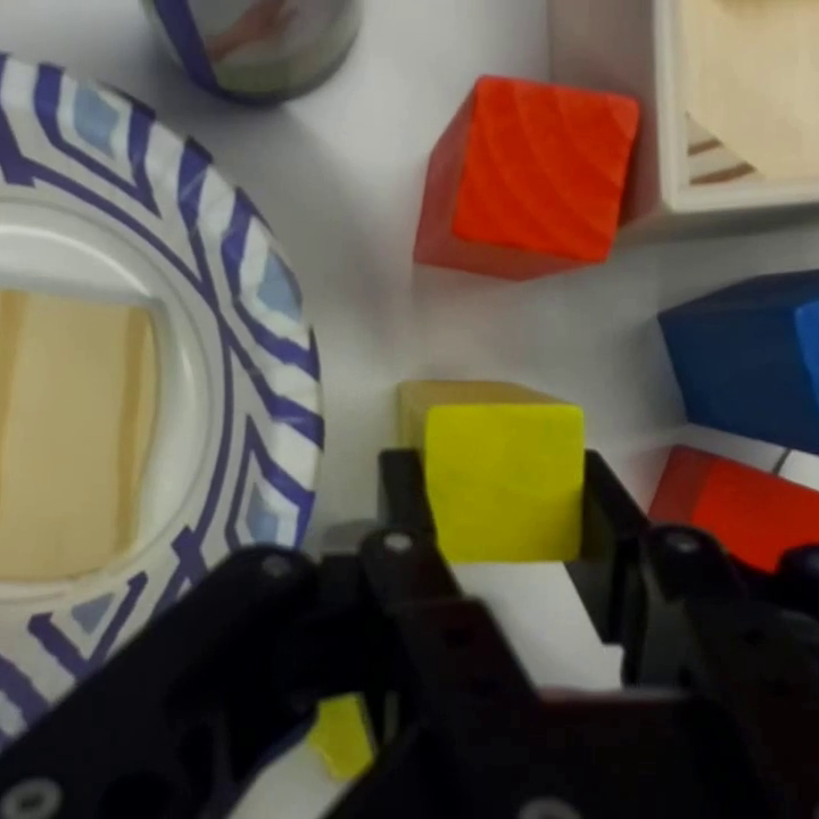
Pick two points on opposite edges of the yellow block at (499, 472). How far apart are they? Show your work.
Real size ≈ 2.9 cm
Endpoints: (424, 472), (582, 472)
Size in the image = 582 − 424 = 158 px
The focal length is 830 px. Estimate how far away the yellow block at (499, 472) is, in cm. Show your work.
Depth = focal length × real size / size in the image = 830 × 2.9 / 158 = 15.2 cm
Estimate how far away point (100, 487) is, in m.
0.201
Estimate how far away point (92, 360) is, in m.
0.198
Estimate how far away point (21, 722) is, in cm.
18.2
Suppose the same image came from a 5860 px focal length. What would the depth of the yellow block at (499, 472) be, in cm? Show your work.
Depth = focal length × real size / size in the image = 5860 × 2.9 / 158 = 107.6 cm
